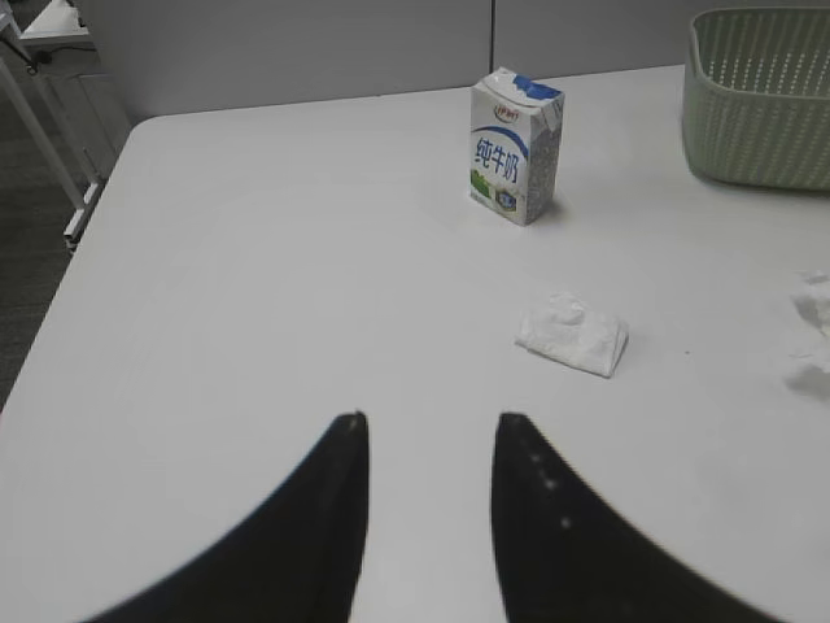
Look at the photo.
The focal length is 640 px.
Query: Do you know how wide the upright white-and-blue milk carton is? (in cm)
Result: 6.8 cm
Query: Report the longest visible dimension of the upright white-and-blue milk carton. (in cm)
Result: 10.9 cm
